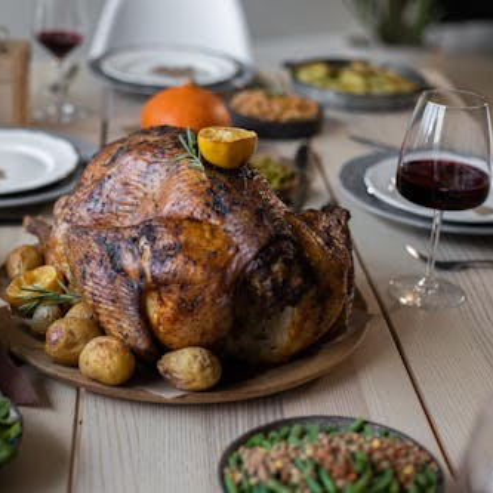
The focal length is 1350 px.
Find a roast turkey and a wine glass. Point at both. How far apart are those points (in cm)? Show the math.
Roast turkey: pixel (199, 253), depth ~ 132.1 cm
Wine glass: pixel (443, 178), depth ~ 148.7 cm
Gap in the image plane ~ 28.3 cm
Depth gap = 148.7 - 132.1 = 16.6 cm
Distance = sqrt(gap in the image plane**2 + depth gap**2) = sqrt(28.3**2 + 16.6**2) = 32.8 cm
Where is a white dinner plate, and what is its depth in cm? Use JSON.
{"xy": [2, 154], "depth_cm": 191.9}
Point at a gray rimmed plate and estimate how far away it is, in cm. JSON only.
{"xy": [15, 197], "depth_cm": 176.6}
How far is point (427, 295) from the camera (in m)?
1.569
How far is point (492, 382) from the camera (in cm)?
140.3
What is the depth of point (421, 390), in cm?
138.5
